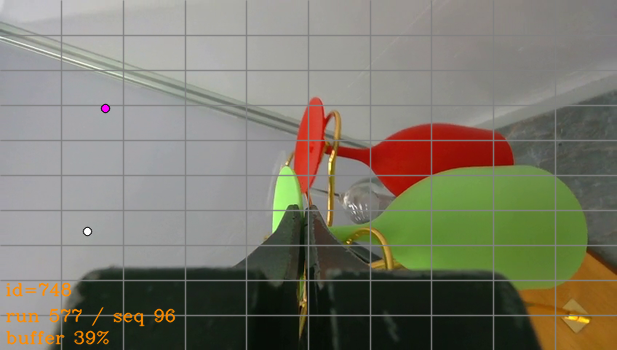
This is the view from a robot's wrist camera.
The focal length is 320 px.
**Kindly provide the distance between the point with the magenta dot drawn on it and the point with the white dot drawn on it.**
25.9cm

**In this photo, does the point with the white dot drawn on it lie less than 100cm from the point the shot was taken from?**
yep

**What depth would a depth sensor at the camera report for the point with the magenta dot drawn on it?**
67.5cm

